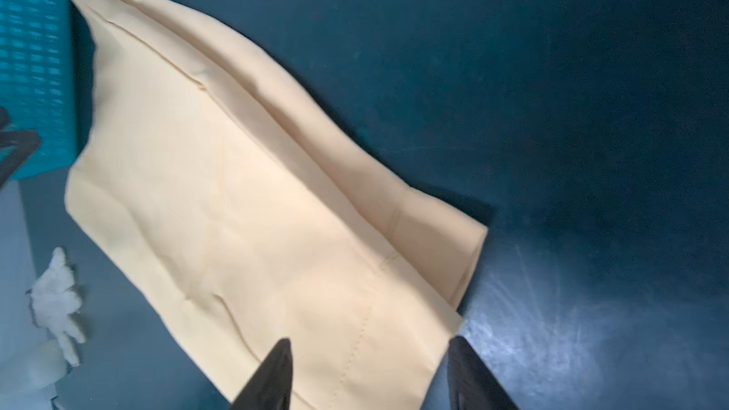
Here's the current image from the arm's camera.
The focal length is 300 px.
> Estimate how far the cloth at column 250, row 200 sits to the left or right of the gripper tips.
7.2 cm left.
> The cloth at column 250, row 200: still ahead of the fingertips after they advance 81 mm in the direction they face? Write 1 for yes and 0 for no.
1
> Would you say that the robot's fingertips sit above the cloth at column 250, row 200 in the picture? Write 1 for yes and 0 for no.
0.
